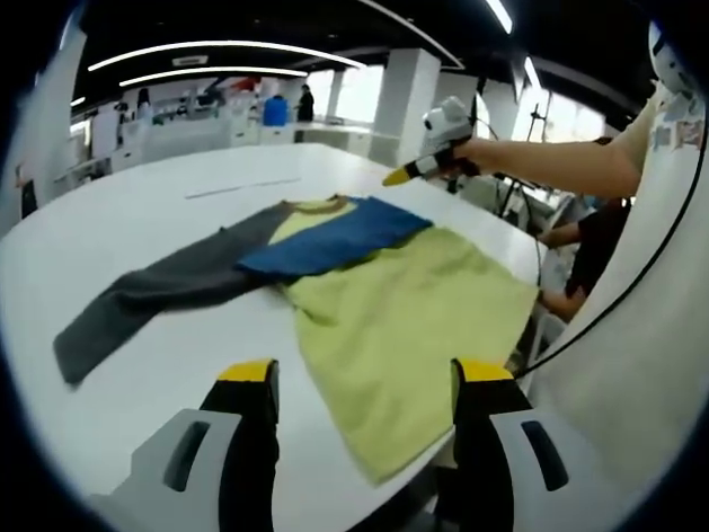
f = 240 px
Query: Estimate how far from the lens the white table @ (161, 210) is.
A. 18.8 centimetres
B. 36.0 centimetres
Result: B
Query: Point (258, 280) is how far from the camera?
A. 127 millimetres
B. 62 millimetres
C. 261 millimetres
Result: C
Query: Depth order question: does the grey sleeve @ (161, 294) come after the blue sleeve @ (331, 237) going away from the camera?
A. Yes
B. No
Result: B
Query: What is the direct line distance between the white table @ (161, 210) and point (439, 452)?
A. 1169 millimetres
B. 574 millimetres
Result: B
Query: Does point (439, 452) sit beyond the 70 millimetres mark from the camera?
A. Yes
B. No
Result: A
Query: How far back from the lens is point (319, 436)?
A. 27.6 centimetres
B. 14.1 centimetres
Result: B
